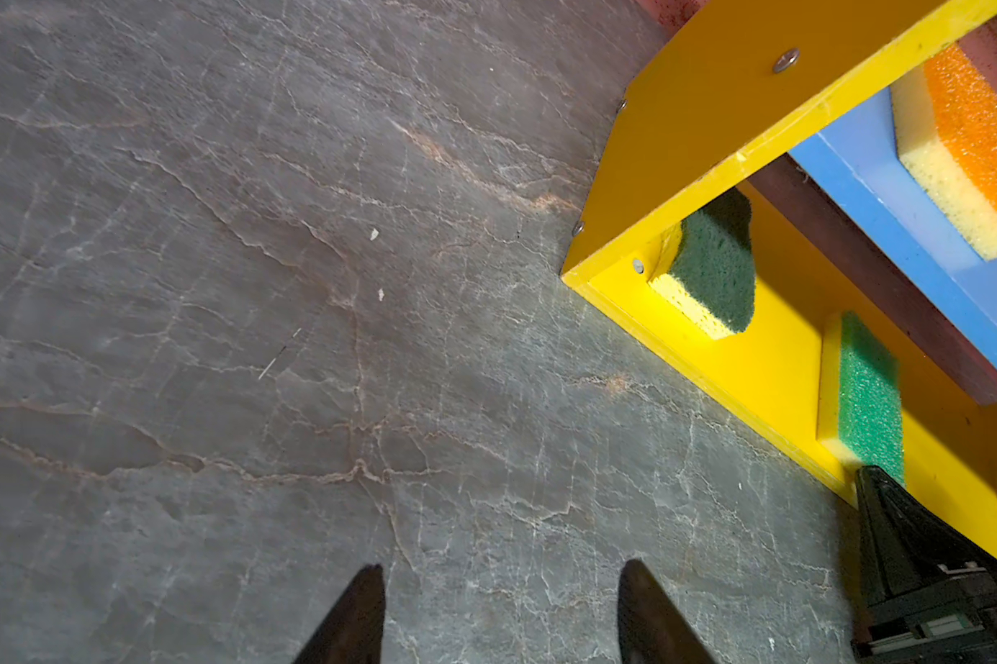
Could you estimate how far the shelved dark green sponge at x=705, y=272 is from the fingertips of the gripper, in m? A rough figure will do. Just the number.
0.26
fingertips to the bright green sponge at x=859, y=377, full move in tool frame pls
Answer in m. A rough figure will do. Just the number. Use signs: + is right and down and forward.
0.27, 0.12, 0.24
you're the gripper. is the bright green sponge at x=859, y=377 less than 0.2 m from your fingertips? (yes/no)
No.
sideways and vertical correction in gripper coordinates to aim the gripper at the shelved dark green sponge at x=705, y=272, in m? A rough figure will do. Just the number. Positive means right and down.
0.13, 0.03
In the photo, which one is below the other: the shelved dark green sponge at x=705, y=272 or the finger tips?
The finger tips.
